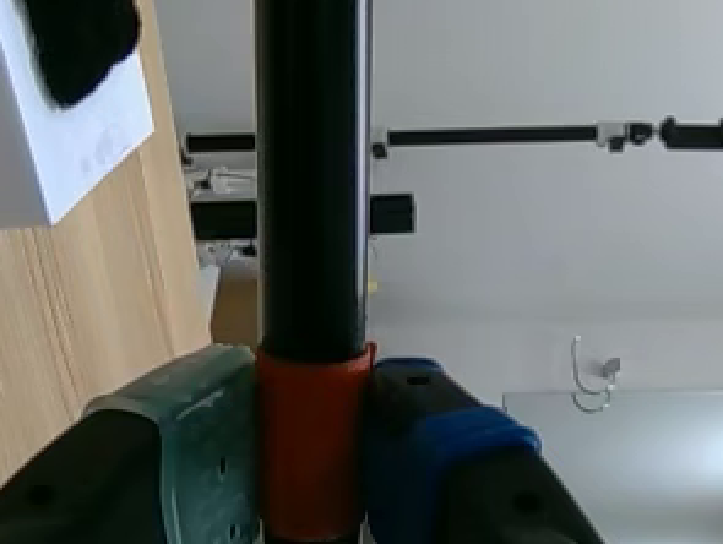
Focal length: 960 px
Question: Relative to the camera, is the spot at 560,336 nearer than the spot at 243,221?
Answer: no

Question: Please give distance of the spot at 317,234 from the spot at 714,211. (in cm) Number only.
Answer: 226

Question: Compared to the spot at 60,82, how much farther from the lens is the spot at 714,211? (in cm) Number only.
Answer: 188

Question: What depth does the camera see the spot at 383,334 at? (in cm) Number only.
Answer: 280

